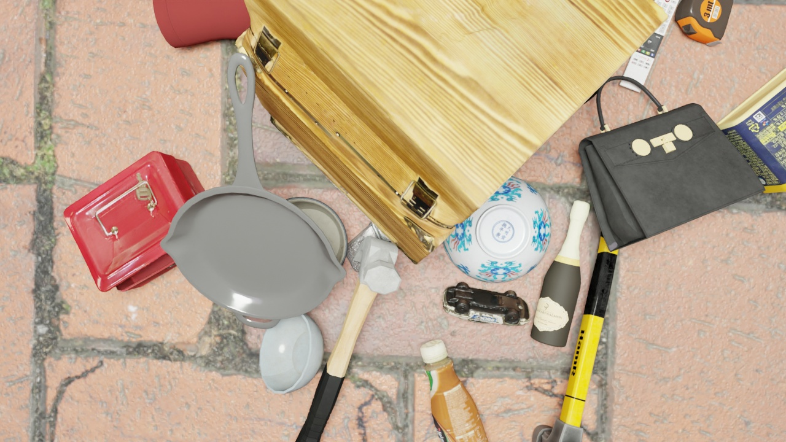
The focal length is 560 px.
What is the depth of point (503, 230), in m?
0.665
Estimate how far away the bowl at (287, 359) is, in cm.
72.3
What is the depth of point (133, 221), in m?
0.674
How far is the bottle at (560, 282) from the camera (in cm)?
71.5
